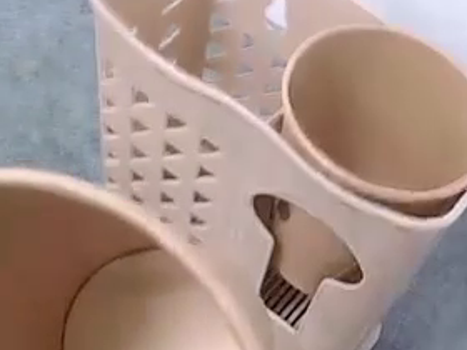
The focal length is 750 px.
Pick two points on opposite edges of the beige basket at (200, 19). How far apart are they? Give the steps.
True size ≈ 14.0 cm
Opposite edges: (97, 29), (420, 262)
Apparent size = √((420 - 97)² + (262 - 29)²) = 398 px
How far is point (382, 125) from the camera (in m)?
0.30
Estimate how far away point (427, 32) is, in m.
0.45
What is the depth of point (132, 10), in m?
0.29
